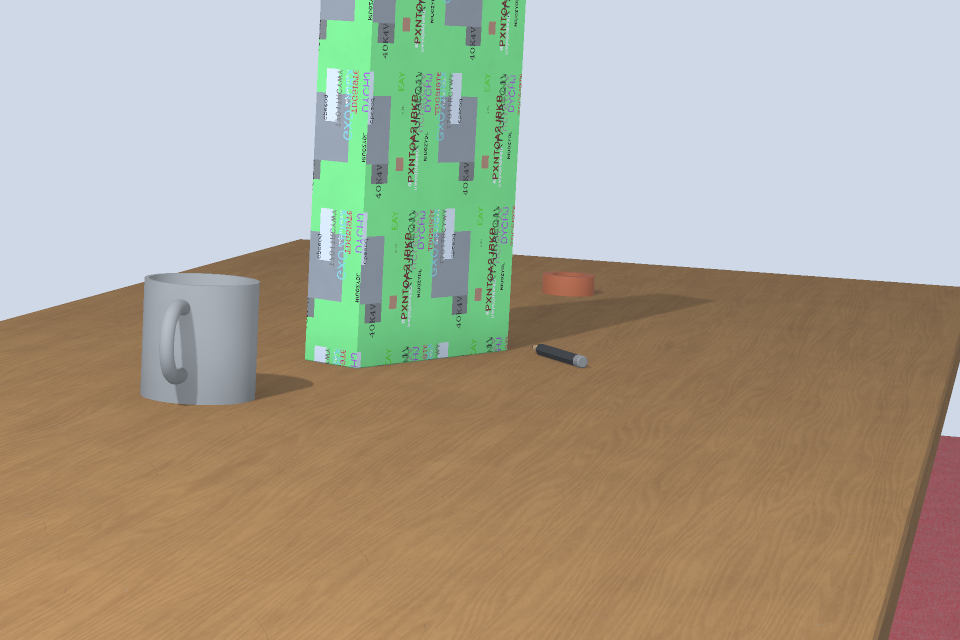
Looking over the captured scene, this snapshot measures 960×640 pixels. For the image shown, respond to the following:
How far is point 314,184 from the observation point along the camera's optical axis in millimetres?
1954

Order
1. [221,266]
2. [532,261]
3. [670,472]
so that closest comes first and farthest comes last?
[670,472] < [221,266] < [532,261]

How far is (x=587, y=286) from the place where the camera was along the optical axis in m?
2.52

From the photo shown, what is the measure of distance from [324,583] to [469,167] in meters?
0.84

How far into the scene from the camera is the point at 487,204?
2.04m

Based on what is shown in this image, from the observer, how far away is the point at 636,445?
166.1 cm

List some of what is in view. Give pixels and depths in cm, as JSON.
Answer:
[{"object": "mug", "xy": [199, 338], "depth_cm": 172.7}]

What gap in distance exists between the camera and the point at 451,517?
1397mm

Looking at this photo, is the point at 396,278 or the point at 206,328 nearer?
the point at 206,328

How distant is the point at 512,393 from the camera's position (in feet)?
6.09

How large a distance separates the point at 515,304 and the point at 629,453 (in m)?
0.80

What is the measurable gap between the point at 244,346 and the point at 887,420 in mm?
457

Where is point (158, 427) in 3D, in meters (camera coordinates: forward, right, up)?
(1.635, -0.204, -0.068)

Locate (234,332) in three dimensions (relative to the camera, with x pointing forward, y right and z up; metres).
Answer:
(1.736, -0.165, -0.008)

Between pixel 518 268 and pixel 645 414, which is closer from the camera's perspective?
pixel 645 414

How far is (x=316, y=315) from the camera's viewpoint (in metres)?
1.96

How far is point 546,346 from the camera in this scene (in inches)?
80.93

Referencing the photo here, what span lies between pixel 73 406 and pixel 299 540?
1.392 ft
